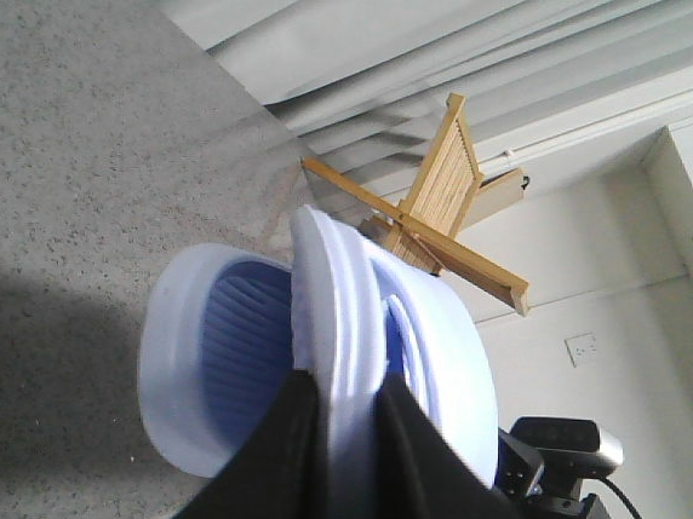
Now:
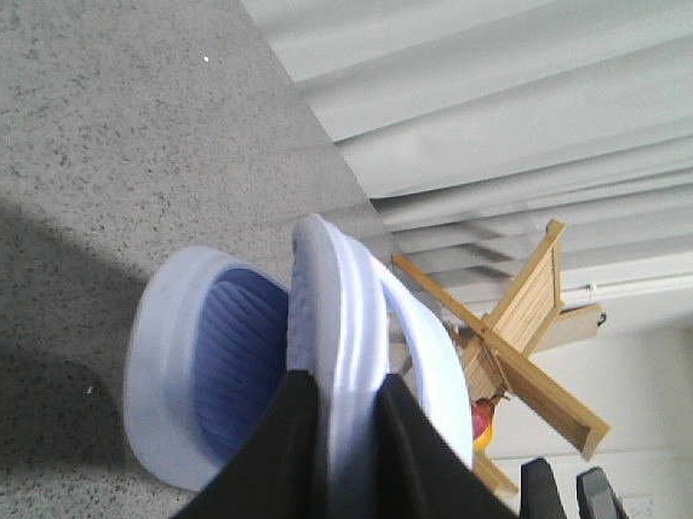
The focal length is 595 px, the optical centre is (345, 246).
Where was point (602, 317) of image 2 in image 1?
[525, 180]
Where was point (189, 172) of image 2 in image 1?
[8, 116]
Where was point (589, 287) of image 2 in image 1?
[505, 153]
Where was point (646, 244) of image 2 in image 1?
[552, 101]
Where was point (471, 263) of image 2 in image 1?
[387, 152]
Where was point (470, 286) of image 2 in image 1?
[390, 175]
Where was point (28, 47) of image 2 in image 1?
out of view
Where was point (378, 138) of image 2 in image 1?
[253, 38]
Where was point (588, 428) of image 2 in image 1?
[509, 287]
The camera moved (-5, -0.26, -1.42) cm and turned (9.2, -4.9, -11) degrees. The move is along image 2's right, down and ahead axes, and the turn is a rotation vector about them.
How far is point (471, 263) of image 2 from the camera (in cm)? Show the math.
In image 1: (387, 152)
Lens distortion: small
Corrected for the turn = (387, 152) rotated by (-9.2, 4.9, 11) degrees = (446, 262)
Disparity in x = 446 − 471 = -25 px
Pixels from centre = 446 − 345 = 101 px
Depth = (focal length × move right − pixels from centre × move ahead) / disparity = (595 × (-5) − 101 × (-1.42)) / (-25) = (-2975 − (-143.42)) / (-25) = -2831.58 / (-25) = 113.3 cm
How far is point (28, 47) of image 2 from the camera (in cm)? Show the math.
In image 1: out of view, so can't triangulate
Depth ≈ 27.1 cm
